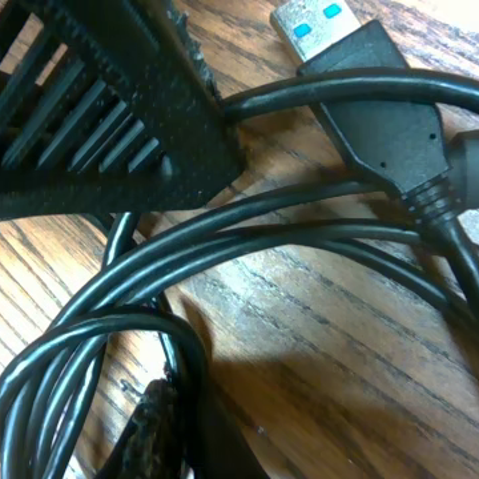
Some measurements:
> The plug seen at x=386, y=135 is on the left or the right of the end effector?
Right, judging by the image.
